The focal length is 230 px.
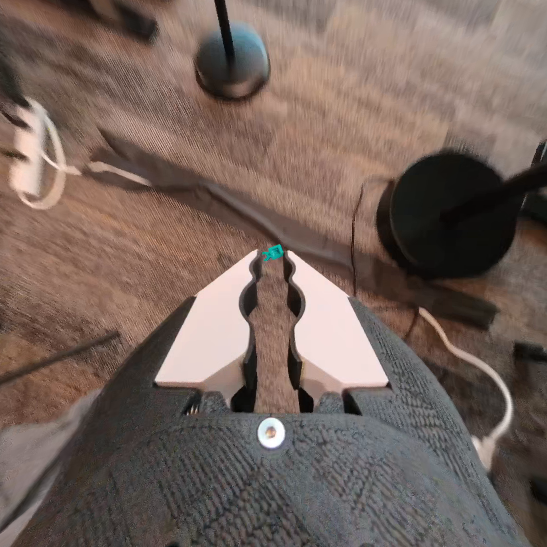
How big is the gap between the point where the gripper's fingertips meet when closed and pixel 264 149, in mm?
697

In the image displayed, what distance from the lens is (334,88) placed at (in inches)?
29.61

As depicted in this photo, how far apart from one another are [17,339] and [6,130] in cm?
64.4

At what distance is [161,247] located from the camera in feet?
2.317

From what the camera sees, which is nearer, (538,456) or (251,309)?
(251,309)

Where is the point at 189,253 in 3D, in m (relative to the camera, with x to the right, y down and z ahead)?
(-0.259, -0.061, 0.708)

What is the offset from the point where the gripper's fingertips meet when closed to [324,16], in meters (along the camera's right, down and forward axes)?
(0.169, -0.844, 0.612)

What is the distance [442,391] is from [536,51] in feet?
4.468

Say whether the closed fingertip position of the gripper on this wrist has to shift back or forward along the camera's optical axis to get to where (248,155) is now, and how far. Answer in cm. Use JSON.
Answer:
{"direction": "forward", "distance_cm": 57.8}

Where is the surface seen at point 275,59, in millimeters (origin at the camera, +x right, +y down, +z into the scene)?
(7, -701, 752)

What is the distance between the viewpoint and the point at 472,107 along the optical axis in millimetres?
761

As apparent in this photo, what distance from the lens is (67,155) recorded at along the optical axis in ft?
2.343

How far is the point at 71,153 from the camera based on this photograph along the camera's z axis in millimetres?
715

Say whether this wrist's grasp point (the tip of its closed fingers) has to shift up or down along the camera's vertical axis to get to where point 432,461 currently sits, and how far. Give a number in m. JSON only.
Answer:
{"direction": "down", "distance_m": 0.052}

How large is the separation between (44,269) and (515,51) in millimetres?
1685

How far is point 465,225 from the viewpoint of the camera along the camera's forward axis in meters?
0.663

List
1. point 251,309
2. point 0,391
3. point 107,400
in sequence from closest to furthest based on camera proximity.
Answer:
point 107,400 → point 251,309 → point 0,391

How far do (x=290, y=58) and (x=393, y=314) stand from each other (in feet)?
2.917

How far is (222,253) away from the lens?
2.332 ft

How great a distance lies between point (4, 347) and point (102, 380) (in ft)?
0.999

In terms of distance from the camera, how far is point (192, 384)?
0.064 meters

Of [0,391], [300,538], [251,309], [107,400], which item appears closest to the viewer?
[300,538]

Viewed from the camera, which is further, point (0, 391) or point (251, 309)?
point (0, 391)

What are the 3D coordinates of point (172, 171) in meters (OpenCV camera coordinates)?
(-0.317, -0.320, 0.719)

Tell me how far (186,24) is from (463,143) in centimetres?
98.7

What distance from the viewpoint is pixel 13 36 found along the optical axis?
734mm

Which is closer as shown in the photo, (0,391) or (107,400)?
(107,400)
